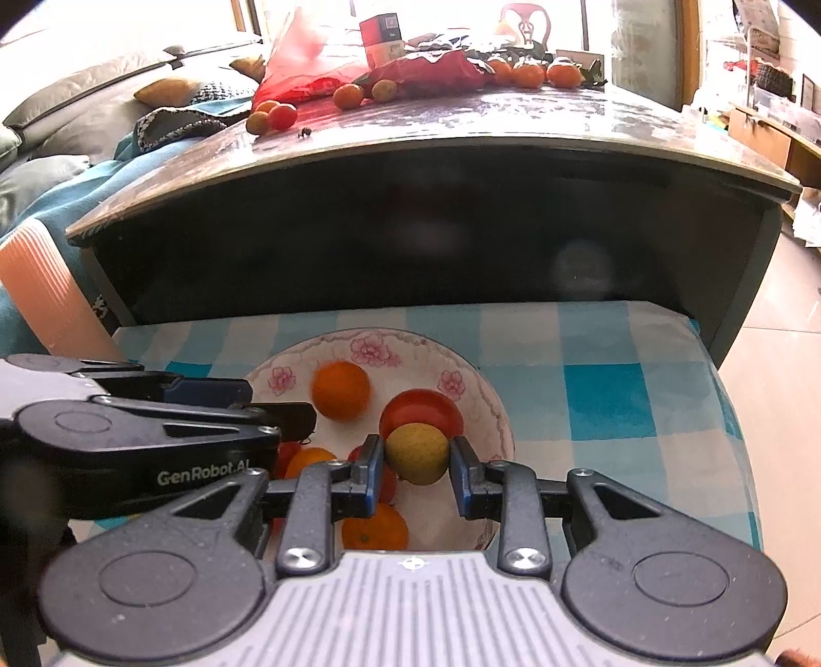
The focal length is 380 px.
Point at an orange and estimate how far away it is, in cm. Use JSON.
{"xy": [340, 389], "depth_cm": 22.0}
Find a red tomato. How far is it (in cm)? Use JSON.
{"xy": [421, 407], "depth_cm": 18.7}
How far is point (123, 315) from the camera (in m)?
0.361
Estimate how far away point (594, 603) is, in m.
0.043
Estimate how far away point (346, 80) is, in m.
0.530
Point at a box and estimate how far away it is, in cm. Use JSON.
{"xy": [382, 38], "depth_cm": 41.3}
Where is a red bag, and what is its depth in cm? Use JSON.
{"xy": [307, 67], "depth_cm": 50.2}
